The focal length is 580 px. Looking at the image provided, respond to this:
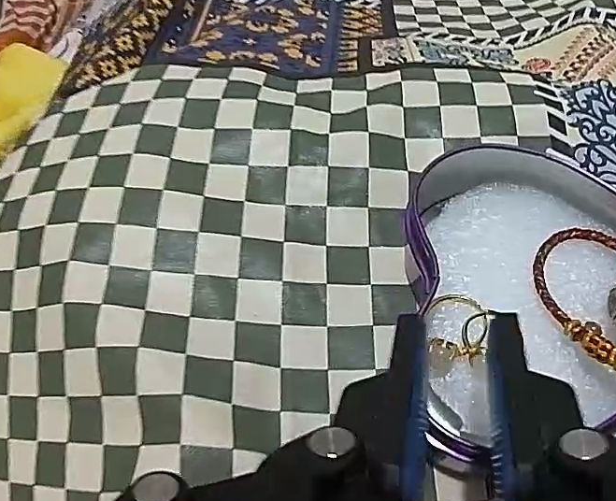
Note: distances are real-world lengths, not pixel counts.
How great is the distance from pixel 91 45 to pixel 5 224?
0.532ft

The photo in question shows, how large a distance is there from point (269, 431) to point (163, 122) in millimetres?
121

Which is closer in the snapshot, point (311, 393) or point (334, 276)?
point (311, 393)

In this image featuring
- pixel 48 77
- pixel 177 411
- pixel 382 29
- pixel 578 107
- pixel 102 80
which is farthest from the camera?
pixel 48 77

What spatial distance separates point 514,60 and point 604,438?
22.8 centimetres

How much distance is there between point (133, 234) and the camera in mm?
191

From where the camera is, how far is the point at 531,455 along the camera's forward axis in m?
0.076

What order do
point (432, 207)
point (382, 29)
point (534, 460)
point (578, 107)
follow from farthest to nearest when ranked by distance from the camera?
point (382, 29), point (578, 107), point (432, 207), point (534, 460)

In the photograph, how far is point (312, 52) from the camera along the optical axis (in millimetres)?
269

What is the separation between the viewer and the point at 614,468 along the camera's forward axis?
0.222ft

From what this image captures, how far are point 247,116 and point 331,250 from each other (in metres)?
0.062

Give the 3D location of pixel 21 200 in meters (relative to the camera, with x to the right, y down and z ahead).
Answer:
(-0.114, -0.016, 0.205)

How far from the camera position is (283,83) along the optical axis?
0.239 meters

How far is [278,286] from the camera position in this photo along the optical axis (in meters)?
0.190

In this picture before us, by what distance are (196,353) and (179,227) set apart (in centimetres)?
4.5

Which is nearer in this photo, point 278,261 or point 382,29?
point 278,261

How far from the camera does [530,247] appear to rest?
172mm

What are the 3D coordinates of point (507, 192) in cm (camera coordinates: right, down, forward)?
(6.6, -1.9, 18.4)

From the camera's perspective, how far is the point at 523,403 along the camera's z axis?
0.088 meters

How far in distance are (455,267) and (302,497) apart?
4.48 inches

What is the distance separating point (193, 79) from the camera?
0.232 m

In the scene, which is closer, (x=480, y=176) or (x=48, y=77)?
(x=480, y=176)

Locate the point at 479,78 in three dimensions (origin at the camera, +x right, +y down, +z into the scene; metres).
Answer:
(0.071, -0.073, 0.228)
